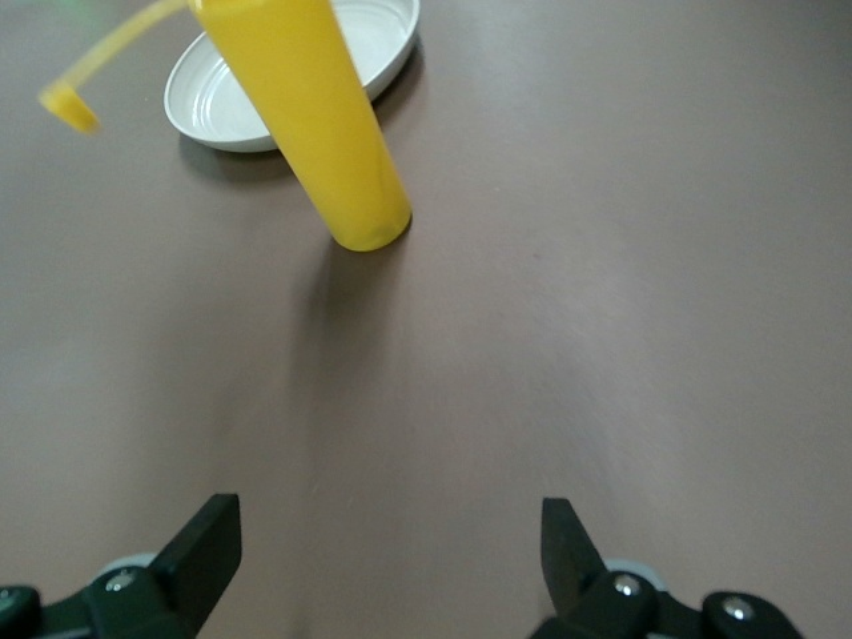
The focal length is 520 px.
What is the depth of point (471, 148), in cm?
29.3
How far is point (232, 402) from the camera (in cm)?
23.9
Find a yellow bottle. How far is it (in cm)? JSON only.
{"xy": [282, 47], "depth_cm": 17.4}
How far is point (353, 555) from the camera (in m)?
0.19
